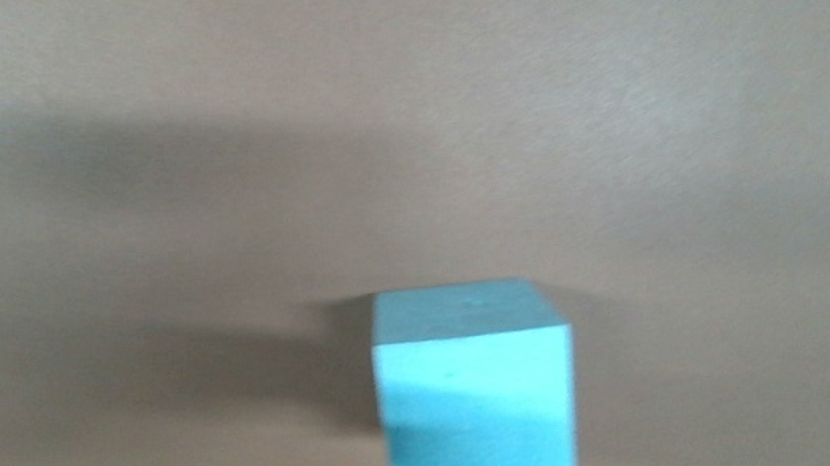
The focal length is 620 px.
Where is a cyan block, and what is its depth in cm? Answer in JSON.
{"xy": [474, 379], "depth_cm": 19.6}
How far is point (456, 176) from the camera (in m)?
0.237
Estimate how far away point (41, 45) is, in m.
0.227
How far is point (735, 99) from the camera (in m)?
0.230
